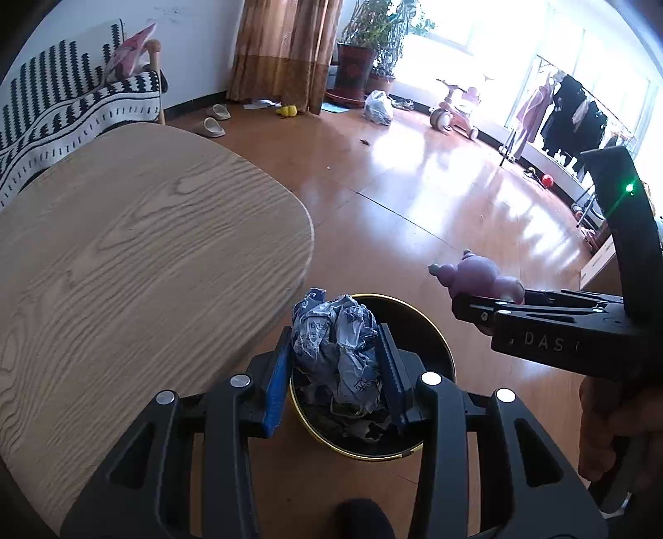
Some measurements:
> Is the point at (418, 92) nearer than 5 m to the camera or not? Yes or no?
yes
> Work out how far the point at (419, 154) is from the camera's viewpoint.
1.5 m or so.
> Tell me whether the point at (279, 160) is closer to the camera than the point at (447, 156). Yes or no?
yes
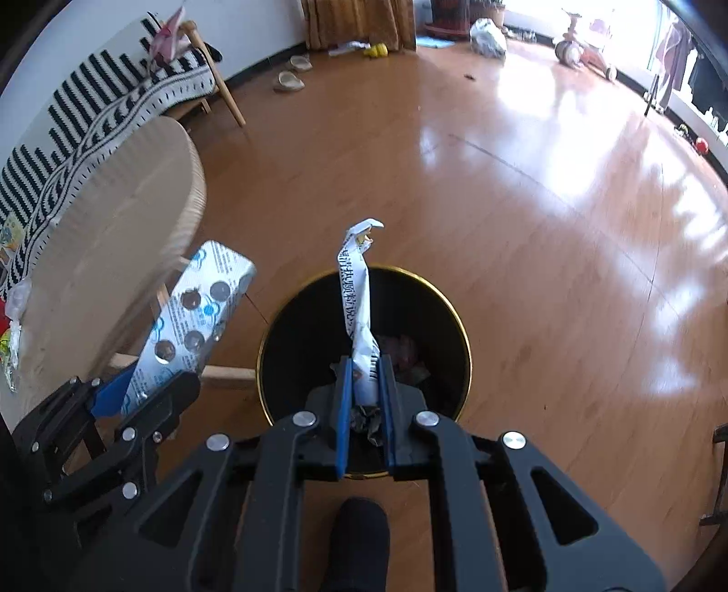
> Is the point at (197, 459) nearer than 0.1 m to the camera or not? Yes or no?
yes
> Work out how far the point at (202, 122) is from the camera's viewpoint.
1.2 m or so.
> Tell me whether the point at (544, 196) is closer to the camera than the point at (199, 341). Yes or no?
no
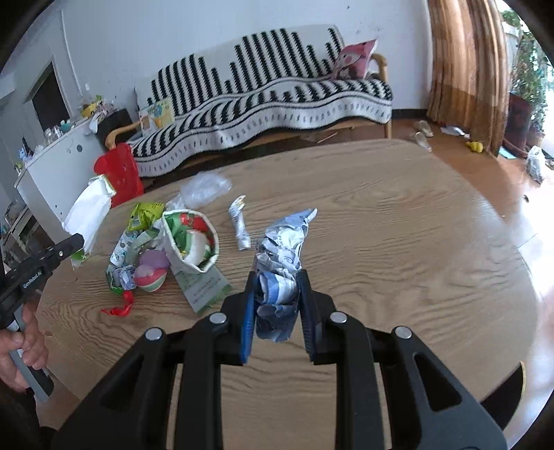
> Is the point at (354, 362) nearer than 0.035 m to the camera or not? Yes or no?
no
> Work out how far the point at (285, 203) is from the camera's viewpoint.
0.3 m or so.
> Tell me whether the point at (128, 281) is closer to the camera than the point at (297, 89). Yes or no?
yes
